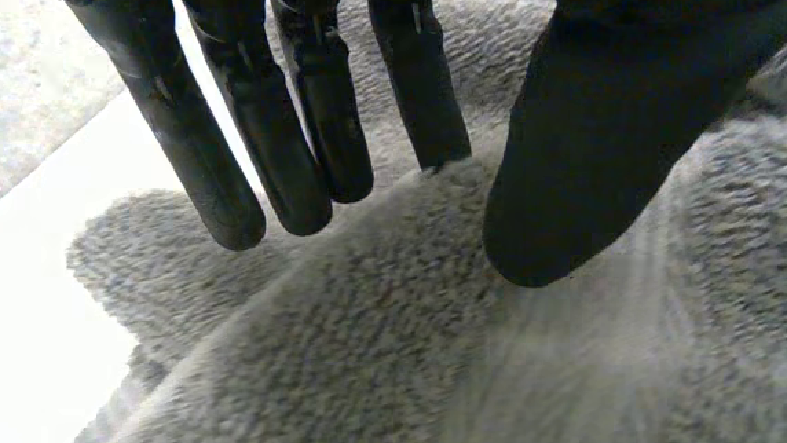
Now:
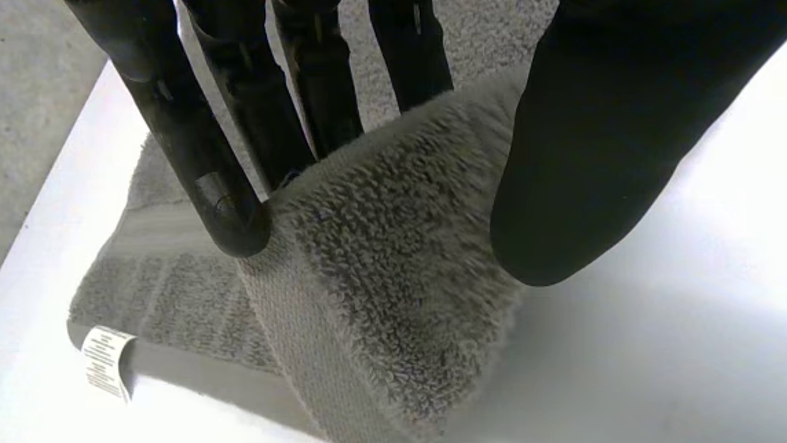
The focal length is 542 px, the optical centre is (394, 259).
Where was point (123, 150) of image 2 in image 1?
out of view
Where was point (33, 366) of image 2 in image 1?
out of view
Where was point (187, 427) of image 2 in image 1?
out of view
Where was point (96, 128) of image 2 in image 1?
out of view
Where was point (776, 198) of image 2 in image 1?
out of view
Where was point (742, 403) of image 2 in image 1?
out of view
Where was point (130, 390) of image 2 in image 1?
out of view
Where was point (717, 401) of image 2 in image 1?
out of view
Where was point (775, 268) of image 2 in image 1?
out of view
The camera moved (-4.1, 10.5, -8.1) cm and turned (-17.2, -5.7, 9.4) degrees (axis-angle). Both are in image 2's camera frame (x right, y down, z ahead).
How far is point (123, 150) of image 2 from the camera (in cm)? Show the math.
In image 1: out of view, so can't triangulate
Depth ≈ 46.3 cm
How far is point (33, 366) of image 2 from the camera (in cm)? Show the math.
In image 1: out of view, so can't triangulate
Depth ≈ 40.5 cm
